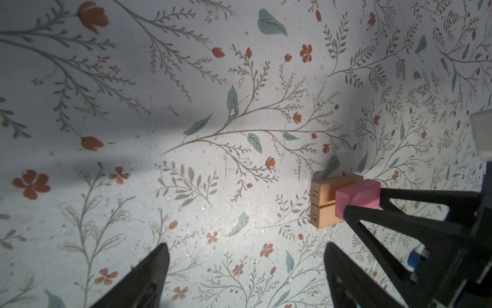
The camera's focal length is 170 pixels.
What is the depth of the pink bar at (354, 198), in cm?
19.9
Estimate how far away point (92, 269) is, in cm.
13.0
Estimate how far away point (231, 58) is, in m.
0.147
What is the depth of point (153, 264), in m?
0.079
